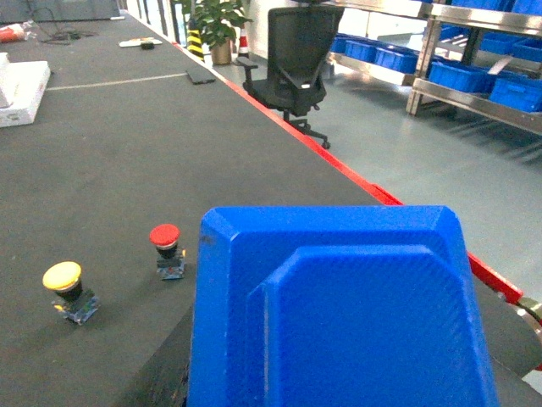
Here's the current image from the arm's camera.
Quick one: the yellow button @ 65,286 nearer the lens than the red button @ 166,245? Yes
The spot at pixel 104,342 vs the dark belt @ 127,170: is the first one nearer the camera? Yes
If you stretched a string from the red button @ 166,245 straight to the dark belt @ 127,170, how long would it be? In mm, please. Just about 383 millimetres.
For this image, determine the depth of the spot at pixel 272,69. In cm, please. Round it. Roughly 217 centimetres.
